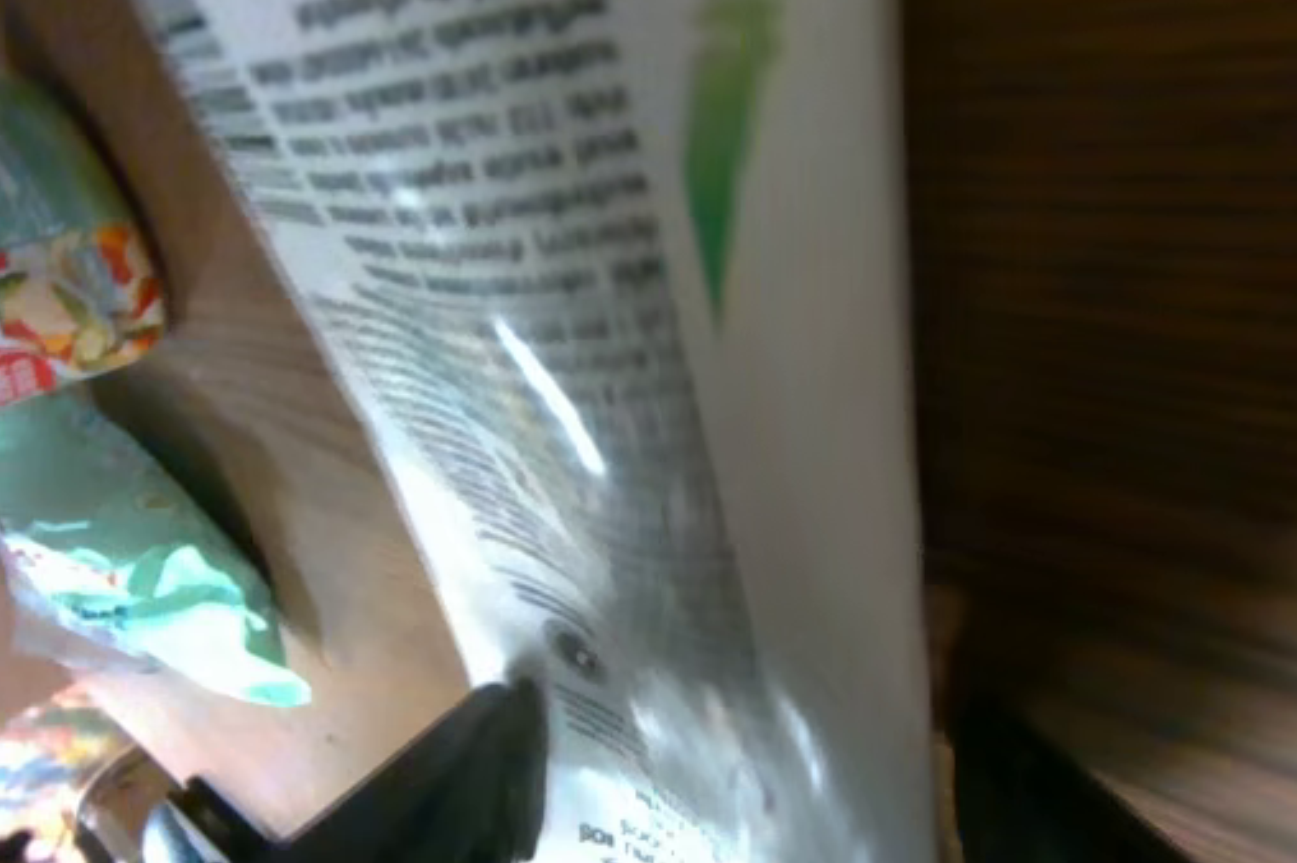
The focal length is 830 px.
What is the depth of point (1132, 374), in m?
0.069
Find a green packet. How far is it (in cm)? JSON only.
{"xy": [136, 570], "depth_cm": 21.1}
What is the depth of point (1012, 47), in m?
0.063
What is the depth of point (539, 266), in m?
0.079
